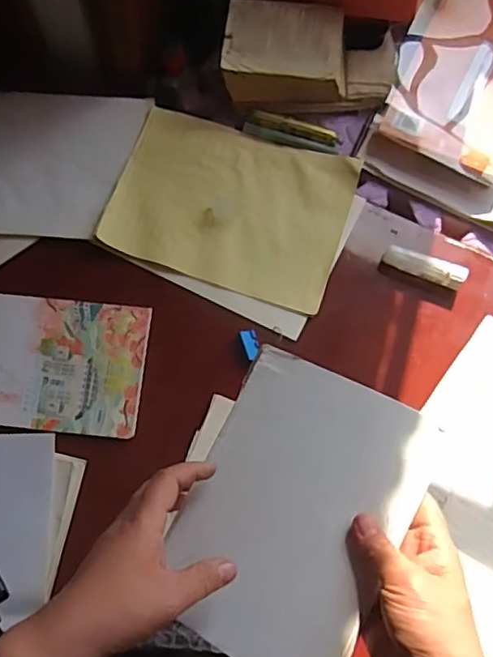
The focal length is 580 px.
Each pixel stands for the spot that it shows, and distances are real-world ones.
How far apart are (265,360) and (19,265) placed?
1.087 feet

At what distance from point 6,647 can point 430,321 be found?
502 millimetres

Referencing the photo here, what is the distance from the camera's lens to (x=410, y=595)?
34.6 centimetres

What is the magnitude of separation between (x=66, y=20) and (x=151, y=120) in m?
0.148

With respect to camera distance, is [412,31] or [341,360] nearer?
[341,360]

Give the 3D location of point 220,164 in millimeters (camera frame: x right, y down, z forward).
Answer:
(-31, -187, 671)

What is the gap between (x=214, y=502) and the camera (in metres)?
0.419

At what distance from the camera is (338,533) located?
0.399 metres

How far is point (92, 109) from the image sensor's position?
0.701 m

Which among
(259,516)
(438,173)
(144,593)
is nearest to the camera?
(144,593)

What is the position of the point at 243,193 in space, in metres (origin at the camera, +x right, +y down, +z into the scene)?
(-0.004, -0.152, 0.662)

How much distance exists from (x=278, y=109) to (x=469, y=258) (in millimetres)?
272

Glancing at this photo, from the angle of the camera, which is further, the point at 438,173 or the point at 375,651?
the point at 438,173

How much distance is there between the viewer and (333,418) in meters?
0.422

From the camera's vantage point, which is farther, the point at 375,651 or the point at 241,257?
the point at 241,257

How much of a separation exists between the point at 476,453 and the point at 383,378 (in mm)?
113

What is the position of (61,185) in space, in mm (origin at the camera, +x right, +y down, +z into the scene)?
(-213, -163, 654)

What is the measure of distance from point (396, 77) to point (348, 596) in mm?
589

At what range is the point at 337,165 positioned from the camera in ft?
2.189

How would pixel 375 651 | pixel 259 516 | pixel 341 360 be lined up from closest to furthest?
pixel 375 651
pixel 259 516
pixel 341 360

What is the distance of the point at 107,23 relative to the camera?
0.628 metres

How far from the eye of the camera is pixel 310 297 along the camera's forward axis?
628 mm

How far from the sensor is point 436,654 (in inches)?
12.98
